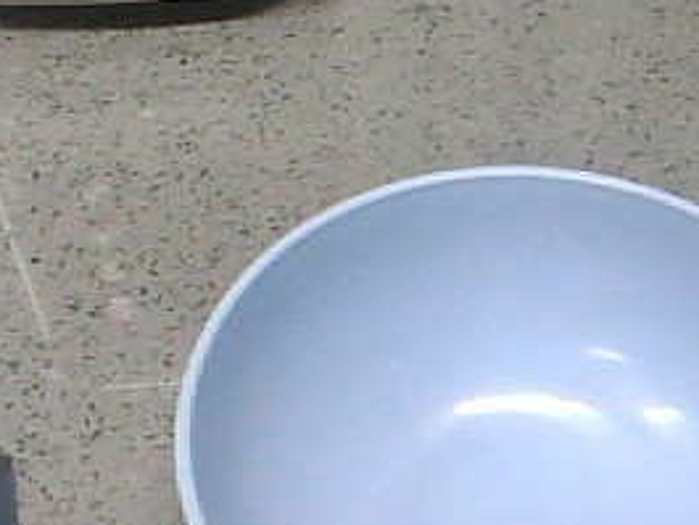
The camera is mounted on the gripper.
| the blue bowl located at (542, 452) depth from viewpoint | 0.29 meters. |
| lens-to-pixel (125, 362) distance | 0.32 meters. |
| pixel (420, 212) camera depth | 0.29 meters. |
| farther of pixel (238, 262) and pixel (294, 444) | Pixel (238, 262). |
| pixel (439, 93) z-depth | 0.39 meters. |
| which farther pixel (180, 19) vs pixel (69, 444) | Pixel (180, 19). |
